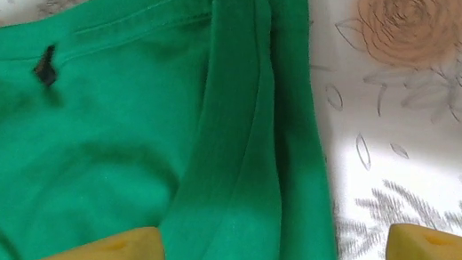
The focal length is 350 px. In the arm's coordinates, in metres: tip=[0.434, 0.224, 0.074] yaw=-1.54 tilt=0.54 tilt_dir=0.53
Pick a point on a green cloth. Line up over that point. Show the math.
Green cloth: pixel (172, 125)
Going straight down, the gripper lands at: (303, 205)
Error right in the picture ≈ -0.046 m
Error up in the picture ≈ 0.031 m
Picture right, in the arm's axes = (cos(yaw), sin(yaw)) = (cos(-1.54), sin(-1.54)) = (0.031, -1.000)
Picture up, in the arm's axes = (-sin(yaw), cos(yaw)) = (1.000, 0.031)
Move = error right × picture right + error up × picture up = -0.046 × (0.031, -1.000) + 0.031 × (1.000, 0.031) = (0.030, 0.047) m
Target = tip + move = (0.434, 0.224) + (0.030, 0.047) = (0.464, 0.271) m
Length of the move = √(0.030² + 0.047²) = 0.056 m
Already lined up (within 0.02 m)? 0.056 ≥ 0.02, so no
